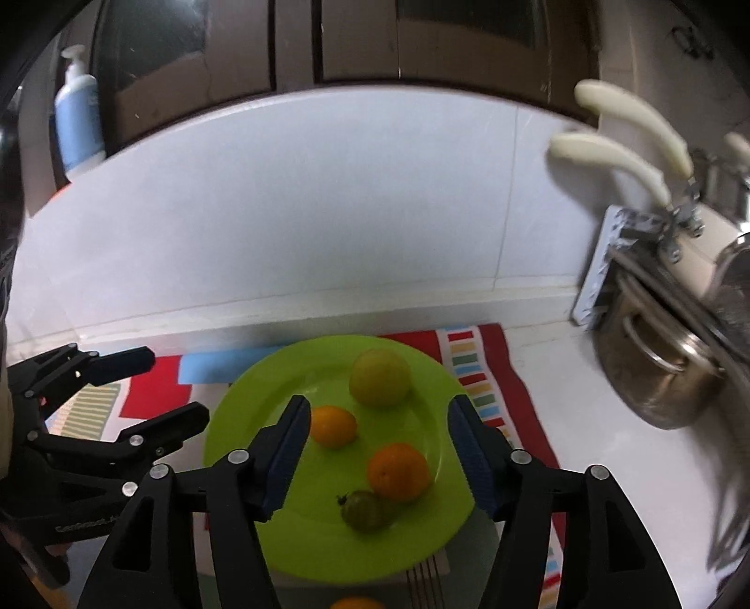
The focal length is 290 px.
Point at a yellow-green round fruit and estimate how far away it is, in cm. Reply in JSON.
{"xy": [378, 378], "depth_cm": 21.9}
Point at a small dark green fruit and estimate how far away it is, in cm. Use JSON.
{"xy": [364, 511], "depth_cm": 15.0}
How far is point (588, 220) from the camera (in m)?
0.258
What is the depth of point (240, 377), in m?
0.244
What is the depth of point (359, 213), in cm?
23.6
